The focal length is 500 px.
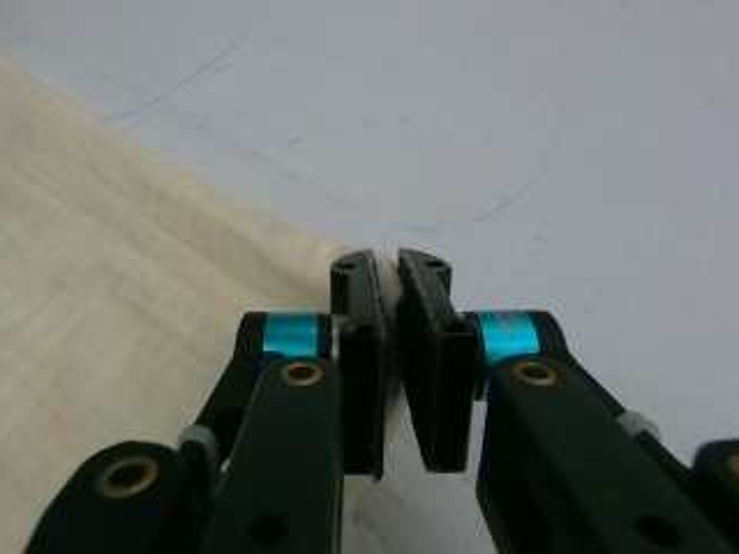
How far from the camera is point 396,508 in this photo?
0.110 m

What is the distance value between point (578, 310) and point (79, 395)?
0.126 metres

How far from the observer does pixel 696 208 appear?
157 millimetres

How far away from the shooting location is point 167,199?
0.459 ft

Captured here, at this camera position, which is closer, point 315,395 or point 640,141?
point 315,395

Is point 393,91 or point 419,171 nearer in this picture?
point 419,171

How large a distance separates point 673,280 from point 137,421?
14.2 centimetres

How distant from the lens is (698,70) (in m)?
0.194

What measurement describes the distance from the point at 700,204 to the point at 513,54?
9.0 centimetres

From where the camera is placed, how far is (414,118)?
0.592 feet

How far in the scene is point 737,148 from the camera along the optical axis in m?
0.171

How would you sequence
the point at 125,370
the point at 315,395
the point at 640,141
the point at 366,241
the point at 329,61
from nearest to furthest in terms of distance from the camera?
the point at 315,395
the point at 125,370
the point at 366,241
the point at 640,141
the point at 329,61

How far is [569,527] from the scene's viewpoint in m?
0.051

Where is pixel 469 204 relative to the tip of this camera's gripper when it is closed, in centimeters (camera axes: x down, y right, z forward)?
(-2.9, 3.0, 4.5)

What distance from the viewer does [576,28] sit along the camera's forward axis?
0.210 meters

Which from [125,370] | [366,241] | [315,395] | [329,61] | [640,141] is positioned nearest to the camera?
[315,395]

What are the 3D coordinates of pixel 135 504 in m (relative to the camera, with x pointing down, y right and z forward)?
(0.023, -0.024, 0.049)

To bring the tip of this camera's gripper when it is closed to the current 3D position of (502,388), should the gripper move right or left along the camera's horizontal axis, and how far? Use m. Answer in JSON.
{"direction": "right", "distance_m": 0.017}

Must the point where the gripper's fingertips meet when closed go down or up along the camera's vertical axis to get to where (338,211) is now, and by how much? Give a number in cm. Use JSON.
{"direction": "up", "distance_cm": 2.7}

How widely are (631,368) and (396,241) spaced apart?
2.74 inches

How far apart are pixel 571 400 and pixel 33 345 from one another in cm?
12.4

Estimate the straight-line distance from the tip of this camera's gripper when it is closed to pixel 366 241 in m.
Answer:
0.041

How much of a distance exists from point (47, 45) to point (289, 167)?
5.50 inches

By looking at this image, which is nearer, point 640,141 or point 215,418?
point 215,418

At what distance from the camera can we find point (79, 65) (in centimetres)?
20.2

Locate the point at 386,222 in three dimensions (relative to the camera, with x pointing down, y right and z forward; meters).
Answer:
(-0.017, 0.005, 0.154)

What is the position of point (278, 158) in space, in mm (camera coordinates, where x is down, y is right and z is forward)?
(-41, -31, 170)
